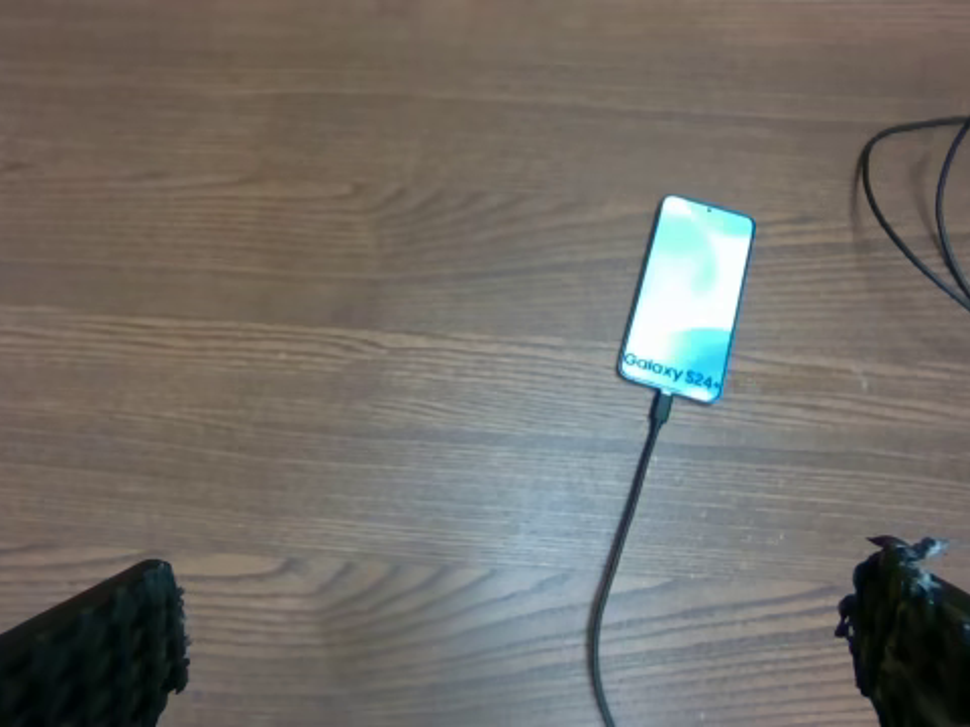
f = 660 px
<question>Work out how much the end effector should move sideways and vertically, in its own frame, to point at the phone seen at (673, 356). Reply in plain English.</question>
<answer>The alignment correction needed for the phone seen at (673, 356) in the end effector's frame is 12.6 cm right and 13.1 cm down.</answer>
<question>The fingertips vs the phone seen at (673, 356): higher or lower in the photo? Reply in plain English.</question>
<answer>In the photo, the fingertips appear lower than the phone seen at (673, 356).</answer>
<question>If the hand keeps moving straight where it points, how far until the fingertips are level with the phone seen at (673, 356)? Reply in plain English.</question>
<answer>Along the tool axis, the phone seen at (673, 356) sits beyond the tool tip by 35.8 cm.</answer>
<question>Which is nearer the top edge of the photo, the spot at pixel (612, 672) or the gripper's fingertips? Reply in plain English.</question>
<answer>The gripper's fingertips are closer to the top edge than the spot at pixel (612, 672).</answer>
